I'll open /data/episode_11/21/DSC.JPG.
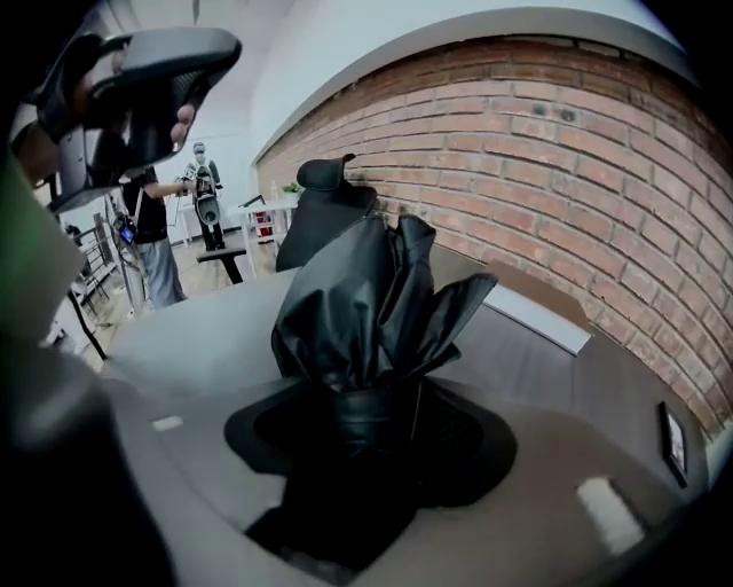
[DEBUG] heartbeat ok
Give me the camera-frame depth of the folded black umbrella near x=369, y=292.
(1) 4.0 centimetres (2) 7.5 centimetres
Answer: 2
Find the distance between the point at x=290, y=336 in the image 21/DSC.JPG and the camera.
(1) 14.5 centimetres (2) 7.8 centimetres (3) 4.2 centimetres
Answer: 2
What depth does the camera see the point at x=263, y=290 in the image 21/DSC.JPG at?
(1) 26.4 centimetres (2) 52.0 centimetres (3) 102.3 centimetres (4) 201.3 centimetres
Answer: 1
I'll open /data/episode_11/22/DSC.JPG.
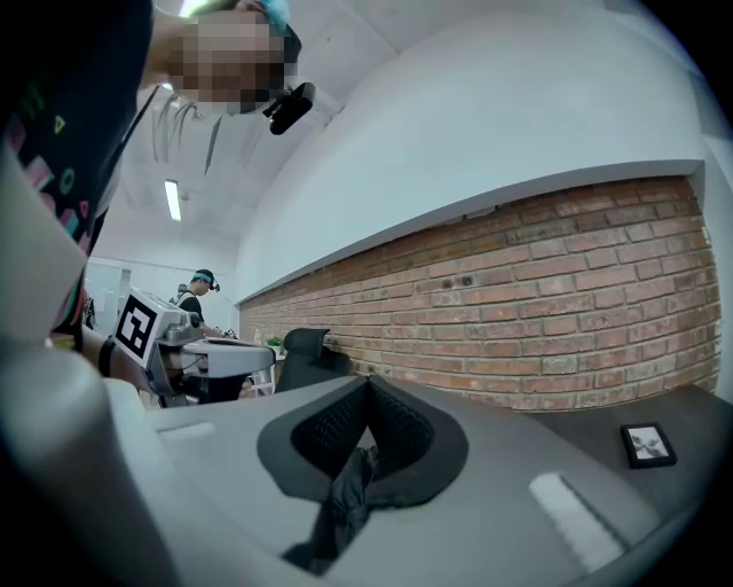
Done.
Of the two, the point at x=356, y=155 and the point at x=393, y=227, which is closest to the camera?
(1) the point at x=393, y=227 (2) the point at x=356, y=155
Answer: 1
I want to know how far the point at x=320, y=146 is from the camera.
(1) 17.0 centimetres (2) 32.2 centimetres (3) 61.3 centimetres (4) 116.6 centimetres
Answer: 4
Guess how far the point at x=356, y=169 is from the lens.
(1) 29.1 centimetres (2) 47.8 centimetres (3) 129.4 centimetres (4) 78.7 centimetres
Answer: 4
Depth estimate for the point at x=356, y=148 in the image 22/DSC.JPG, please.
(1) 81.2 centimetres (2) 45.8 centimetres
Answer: 1
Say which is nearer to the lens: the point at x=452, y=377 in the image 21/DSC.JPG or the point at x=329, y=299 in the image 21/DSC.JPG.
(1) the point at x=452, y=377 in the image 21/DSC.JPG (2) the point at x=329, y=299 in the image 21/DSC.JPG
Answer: 2
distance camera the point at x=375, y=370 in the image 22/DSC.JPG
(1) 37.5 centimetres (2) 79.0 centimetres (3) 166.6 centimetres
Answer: 2
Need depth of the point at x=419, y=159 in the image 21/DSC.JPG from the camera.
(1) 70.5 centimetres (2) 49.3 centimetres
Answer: 2
